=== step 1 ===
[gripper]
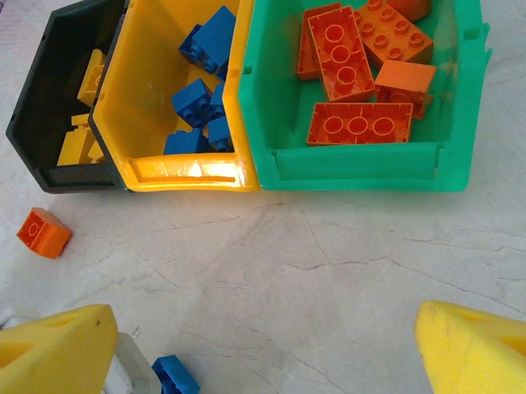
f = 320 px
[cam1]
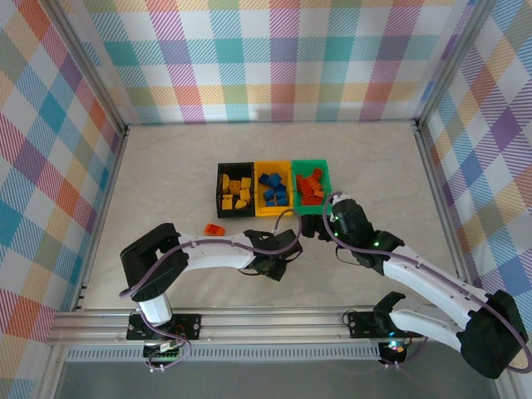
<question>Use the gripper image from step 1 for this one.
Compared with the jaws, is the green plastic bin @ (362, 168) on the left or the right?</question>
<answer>Right</answer>
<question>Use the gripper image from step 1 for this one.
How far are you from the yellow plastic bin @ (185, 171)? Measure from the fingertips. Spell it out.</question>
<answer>Sixteen centimetres</answer>
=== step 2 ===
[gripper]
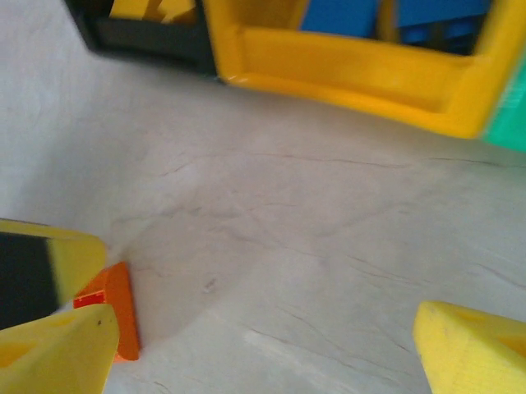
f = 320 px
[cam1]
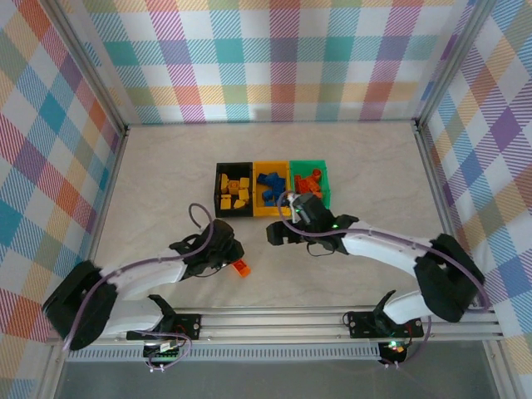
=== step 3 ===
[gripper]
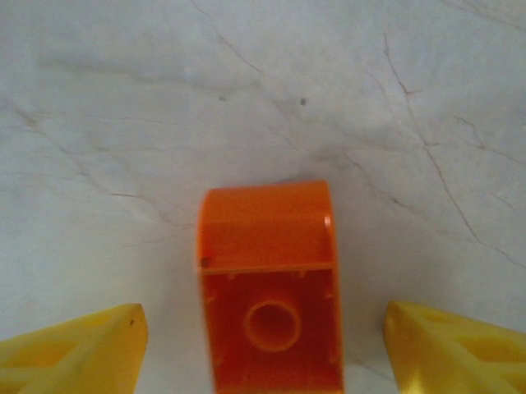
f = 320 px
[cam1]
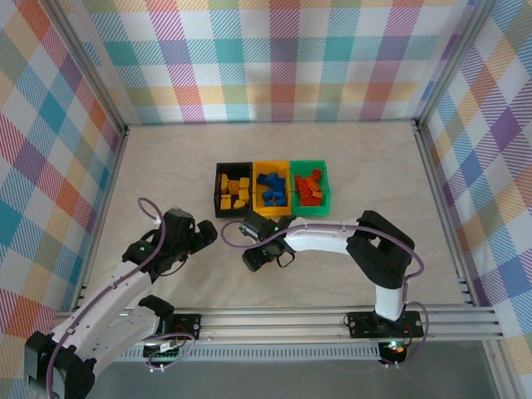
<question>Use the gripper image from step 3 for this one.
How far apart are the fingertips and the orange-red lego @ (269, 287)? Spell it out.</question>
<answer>Two centimetres</answer>
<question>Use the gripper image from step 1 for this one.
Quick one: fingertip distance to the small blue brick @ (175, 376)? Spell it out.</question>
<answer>Fifteen centimetres</answer>
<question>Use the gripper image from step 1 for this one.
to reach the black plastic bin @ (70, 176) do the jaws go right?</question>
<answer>Nope</answer>
